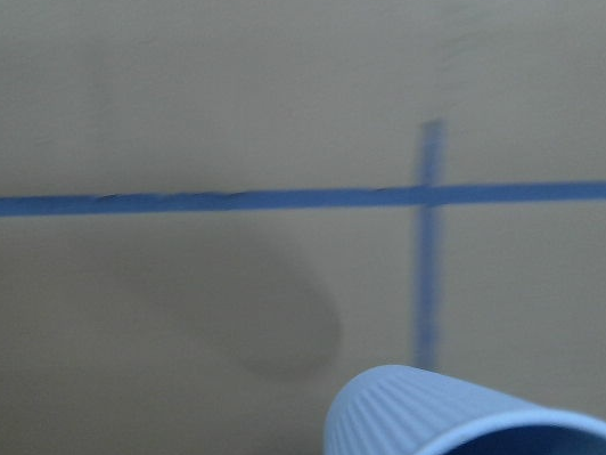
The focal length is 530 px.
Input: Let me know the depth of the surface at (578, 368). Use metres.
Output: About 0.271 m
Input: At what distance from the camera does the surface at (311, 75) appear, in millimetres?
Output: About 261 mm
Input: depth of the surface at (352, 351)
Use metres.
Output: About 0.263 m
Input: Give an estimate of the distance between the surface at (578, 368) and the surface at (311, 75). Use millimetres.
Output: About 199 mm
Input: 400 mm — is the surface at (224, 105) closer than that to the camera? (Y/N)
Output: Y
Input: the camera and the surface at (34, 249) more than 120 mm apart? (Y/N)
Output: Y
